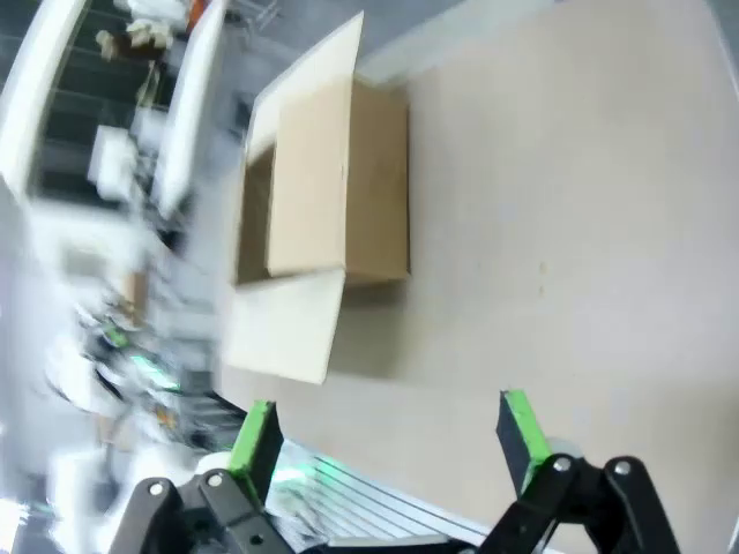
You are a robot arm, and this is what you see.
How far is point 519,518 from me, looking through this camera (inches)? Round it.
About 3 in.
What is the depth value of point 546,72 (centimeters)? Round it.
About 38 cm.
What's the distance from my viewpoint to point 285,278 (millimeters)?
About 570 mm.
